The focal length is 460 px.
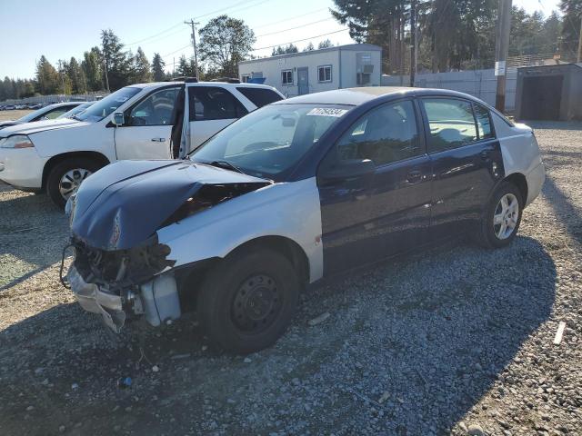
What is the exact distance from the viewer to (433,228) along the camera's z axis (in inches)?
163

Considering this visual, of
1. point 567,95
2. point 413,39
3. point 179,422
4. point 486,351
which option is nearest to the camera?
point 179,422

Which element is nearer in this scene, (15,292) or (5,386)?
(5,386)

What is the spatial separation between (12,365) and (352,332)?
2.34 metres

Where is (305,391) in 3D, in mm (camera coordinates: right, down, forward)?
(85, 1045, 2801)

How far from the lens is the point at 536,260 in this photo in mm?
4617

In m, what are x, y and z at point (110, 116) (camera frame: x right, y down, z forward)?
(-2.68, -1.50, 6.88)

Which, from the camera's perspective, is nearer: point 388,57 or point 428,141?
point 428,141

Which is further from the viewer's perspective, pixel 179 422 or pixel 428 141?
pixel 428 141

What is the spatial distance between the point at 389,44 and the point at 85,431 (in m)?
53.7

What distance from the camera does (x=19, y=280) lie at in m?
4.50

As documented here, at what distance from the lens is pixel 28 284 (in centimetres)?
438

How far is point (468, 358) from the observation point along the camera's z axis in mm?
3076

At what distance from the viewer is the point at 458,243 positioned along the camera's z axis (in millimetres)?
5039

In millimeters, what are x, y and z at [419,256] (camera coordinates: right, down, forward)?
(1321, 397, 4766)

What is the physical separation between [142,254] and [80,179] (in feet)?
15.5

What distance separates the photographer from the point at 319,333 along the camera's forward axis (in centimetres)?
341

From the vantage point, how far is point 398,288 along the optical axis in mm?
4094

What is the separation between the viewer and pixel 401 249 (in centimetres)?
394

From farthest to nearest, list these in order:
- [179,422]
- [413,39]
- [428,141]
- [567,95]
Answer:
[413,39] → [567,95] → [428,141] → [179,422]

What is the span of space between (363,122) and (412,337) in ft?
5.46

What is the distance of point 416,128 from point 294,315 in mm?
1888

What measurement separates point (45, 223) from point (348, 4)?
163ft
